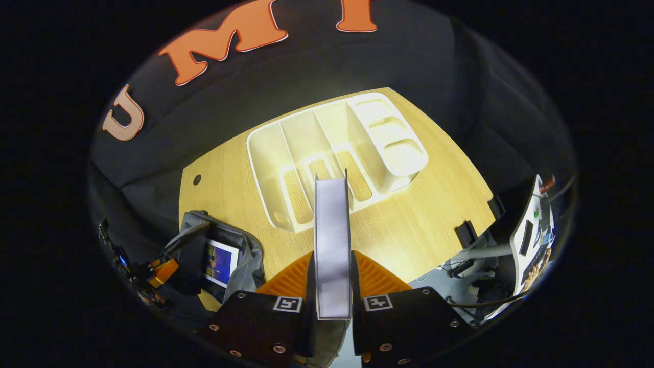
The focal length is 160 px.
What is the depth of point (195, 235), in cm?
31.7
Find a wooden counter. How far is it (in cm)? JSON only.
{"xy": [409, 224], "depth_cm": 37.1}
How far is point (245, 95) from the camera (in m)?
0.43
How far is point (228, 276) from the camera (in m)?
0.34
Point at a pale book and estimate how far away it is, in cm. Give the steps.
Pixel: (332, 240)
Endpoints: (313, 249), (351, 249)
Apparent span = 351 - 313 = 38 px
Actual span ≈ 3.4 cm
Distance = focal length × actual span / apparent span = 160 × 3.4 / 38 = 14.3 cm
